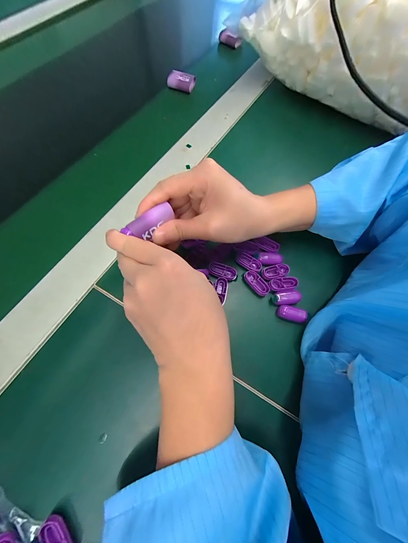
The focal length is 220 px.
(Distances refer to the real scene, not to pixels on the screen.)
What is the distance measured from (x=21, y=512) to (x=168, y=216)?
26.3cm

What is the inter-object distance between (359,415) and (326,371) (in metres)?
0.061

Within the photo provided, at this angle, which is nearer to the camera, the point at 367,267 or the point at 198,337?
the point at 198,337

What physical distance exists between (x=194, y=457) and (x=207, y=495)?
19 millimetres

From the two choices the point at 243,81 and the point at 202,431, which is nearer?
the point at 202,431

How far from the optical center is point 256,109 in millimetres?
372

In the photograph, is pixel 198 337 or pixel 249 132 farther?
pixel 249 132

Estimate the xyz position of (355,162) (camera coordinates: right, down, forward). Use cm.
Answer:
(17.1, -12.4, 24.5)

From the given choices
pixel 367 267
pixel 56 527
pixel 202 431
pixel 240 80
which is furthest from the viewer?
pixel 240 80

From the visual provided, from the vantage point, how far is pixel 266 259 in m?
0.264

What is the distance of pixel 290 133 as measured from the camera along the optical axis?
1.235ft

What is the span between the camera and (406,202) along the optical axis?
19.7 centimetres

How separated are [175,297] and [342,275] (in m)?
0.240

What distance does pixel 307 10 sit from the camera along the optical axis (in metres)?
0.282

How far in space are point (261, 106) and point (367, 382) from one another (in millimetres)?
424

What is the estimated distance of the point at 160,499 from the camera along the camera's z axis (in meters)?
0.128

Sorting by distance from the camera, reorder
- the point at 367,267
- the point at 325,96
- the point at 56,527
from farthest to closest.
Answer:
1. the point at 325,96
2. the point at 367,267
3. the point at 56,527

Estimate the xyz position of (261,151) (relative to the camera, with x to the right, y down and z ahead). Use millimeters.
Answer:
(99, -208, 375)

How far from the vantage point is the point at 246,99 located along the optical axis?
1.257 ft

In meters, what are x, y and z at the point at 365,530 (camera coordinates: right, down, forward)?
(0.078, 0.125, 0.105)

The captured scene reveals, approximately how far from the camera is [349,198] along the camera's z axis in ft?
0.721

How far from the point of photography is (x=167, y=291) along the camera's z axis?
144mm

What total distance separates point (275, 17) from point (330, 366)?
0.453 metres
